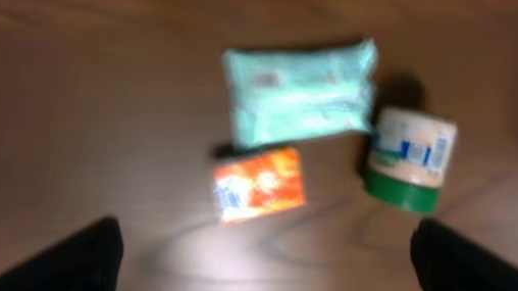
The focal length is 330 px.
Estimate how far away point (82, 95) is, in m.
0.276
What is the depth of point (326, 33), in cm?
31.5
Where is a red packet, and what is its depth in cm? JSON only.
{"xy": [258, 182], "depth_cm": 28.2}
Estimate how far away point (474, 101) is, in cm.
36.1
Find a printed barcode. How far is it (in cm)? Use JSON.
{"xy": [442, 142], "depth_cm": 27.8}
